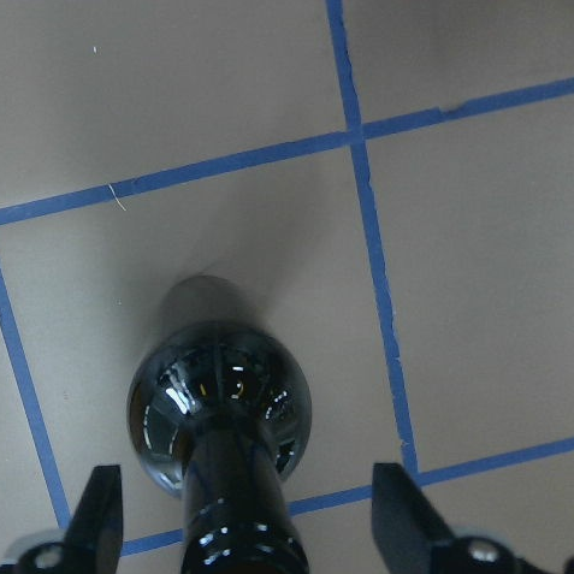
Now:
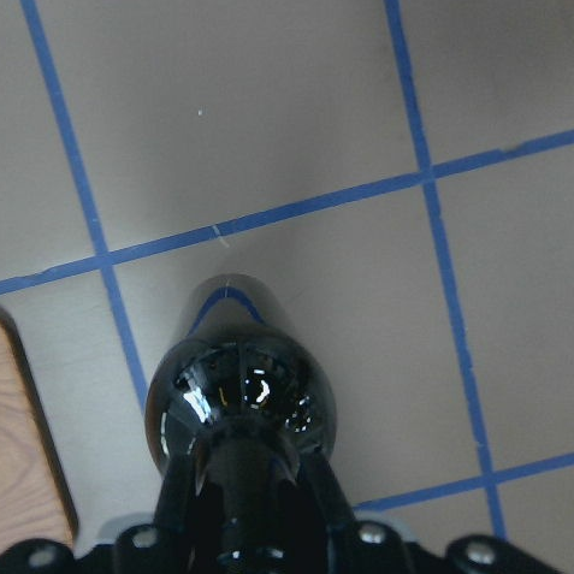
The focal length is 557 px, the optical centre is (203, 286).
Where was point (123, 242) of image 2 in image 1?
[2, 201]
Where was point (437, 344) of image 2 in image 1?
[362, 330]
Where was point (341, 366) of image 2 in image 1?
hidden
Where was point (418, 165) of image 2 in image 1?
[346, 123]
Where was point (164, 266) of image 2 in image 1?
[50, 230]
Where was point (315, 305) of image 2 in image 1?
[226, 281]
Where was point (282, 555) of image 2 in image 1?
on the gripper
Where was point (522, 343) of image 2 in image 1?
[456, 331]
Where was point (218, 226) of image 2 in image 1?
[114, 186]
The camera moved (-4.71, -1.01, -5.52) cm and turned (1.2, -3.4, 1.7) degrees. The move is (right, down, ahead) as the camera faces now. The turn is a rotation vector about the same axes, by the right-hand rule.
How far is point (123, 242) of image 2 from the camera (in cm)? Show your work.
In image 1: (2, 201)
Lens distortion: small
Without the rotation = (2, 201) rotated by (-1.2, 3.4, -1.7) degrees = (37, 220)
Shift in x = 37 - 123 = -86 px
Pixels from centre = 37 - 203 = -166 px
Depth = (focal length * move right - pixels from centre * move ahead) / shift = (557 * (-4.71) - (-166) * (-5.52)) / (-86) = (-2623.47 - 916.32) / (-86) = -3539.79 / (-86) = 41.2 cm
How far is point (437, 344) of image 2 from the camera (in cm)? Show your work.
In image 1: (362, 330)
Lens distortion: small
Without the rotation = (362, 330) rotated by (-1.2, 3.4, -1.7) degrees = (400, 337)
Shift in x = 400 - 437 = -37 px
Pixels from centre = 400 - 203 = 197 px
Depth = (focal length * move right - pixels from centre * move ahead) / shift = (557 * (-4.71) - 197 * (-5.52)) / (-37) = (-2623.47 - (-1087.44)) / (-37) = -1536.03 / (-37) = 41.5 cm
